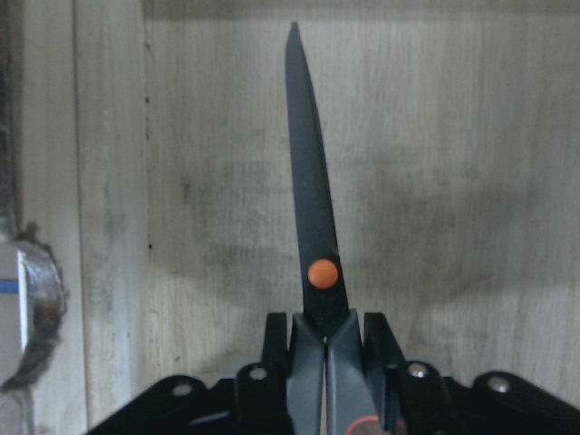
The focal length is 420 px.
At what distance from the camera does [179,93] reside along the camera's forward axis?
0.540ft

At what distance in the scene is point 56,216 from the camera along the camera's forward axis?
0.392ft

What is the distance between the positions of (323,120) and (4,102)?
0.343ft

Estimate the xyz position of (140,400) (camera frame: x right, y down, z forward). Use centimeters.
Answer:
(-3.8, 4.5, 10.2)

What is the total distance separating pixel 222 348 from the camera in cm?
17.2

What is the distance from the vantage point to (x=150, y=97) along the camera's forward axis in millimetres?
165

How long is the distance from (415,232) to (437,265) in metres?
0.016

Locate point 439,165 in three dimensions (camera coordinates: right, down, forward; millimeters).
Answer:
(58, -20, 167)

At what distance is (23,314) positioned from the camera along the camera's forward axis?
0.414 ft

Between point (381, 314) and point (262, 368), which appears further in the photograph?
point (381, 314)

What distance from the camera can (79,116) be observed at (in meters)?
0.129

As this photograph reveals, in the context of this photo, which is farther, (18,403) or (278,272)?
(278,272)

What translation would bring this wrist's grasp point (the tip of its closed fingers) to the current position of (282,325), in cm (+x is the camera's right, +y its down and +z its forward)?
(-1.6, -2.0, -1.3)

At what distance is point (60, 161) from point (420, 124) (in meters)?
0.127

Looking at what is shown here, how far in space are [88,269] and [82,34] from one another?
0.074 meters

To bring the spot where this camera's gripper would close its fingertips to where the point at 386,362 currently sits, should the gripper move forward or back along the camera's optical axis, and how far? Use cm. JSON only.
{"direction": "back", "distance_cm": 3.6}

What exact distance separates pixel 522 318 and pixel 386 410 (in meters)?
0.085

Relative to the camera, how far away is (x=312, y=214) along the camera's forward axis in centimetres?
14.4

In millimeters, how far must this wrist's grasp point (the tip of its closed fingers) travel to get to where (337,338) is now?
23

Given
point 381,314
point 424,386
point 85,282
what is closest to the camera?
point 424,386

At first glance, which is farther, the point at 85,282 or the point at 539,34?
the point at 539,34

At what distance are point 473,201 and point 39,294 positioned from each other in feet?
0.514

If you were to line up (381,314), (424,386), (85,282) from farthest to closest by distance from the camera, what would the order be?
1. (381,314)
2. (85,282)
3. (424,386)

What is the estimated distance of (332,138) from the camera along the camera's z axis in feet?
0.546

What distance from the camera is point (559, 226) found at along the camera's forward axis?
0.171 m

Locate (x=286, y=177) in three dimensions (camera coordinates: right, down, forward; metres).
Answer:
(-0.003, -0.016, 0.167)

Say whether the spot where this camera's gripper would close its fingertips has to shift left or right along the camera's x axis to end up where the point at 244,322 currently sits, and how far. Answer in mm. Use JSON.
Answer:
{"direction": "left", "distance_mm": 32}
